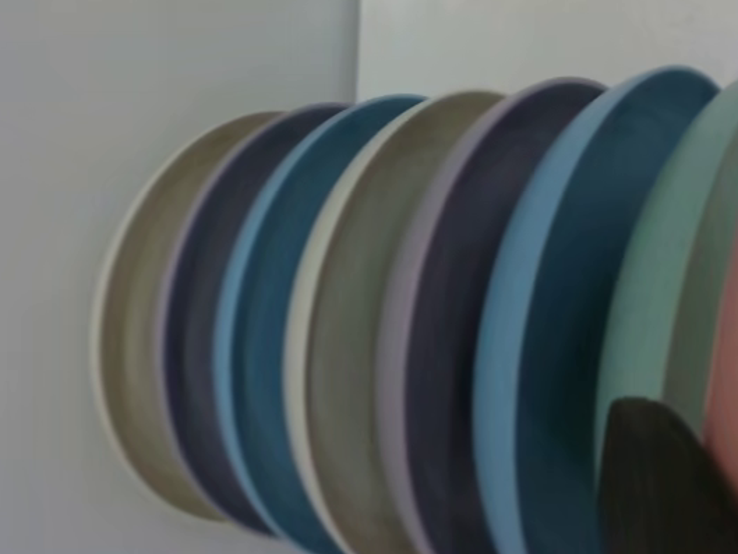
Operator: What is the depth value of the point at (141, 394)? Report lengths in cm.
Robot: approximately 39.4 centimetres
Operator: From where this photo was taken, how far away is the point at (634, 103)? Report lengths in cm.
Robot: approximately 26.1 centimetres
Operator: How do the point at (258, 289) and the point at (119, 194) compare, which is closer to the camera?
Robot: the point at (258, 289)
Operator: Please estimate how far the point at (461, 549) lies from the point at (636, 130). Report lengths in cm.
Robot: approximately 14.3 centimetres
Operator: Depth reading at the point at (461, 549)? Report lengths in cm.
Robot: approximately 27.7 centimetres
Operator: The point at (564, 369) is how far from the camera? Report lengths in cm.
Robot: approximately 24.9 centimetres
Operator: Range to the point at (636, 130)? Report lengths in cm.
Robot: approximately 26.3 centimetres
